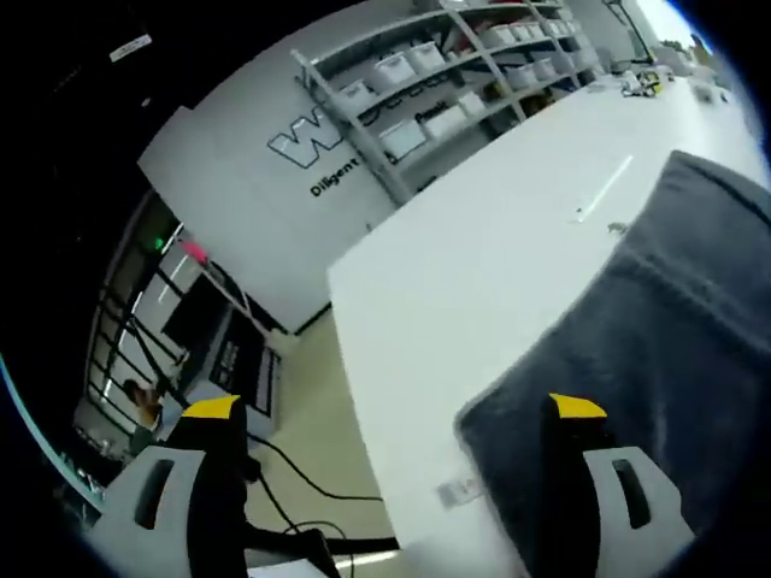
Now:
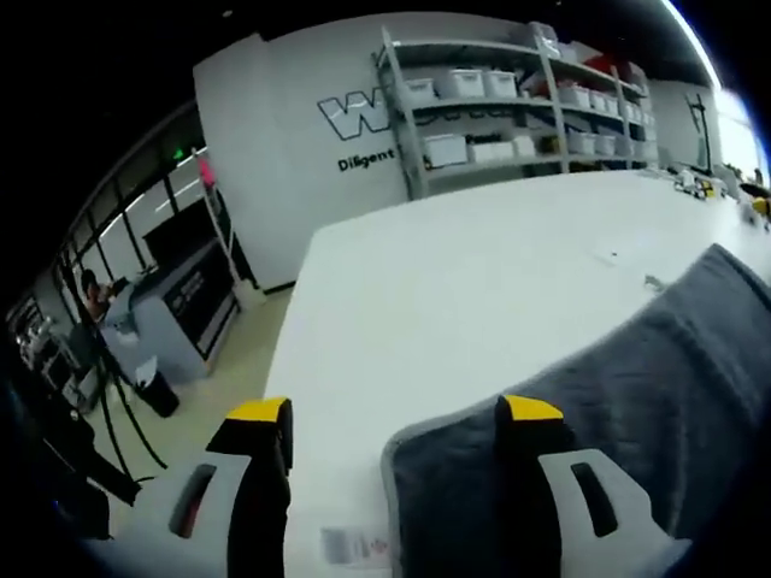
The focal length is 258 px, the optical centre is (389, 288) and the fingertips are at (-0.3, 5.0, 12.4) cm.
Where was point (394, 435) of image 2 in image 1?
[457, 412]
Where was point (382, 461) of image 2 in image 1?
[454, 433]
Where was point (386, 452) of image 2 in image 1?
[454, 427]
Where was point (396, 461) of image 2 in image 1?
[463, 430]
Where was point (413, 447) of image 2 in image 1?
[470, 417]
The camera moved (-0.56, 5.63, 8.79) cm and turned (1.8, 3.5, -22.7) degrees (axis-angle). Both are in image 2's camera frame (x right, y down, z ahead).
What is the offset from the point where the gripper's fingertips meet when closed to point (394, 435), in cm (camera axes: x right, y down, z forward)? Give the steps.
In image 1: (457, 412)
Lens distortion: too large to triangulate
Estimated depth: about 15.2 cm
Right of the camera: about 0.3 cm
Down from the camera: about 9.9 cm
Offset = (right, down, depth) - fingertips = (0.3, 9.9, 15.2) - (-0.3, 5.0, 12.4) = (0.6, 4.9, 2.8) cm
Would the fingertips close on that exact spot? no
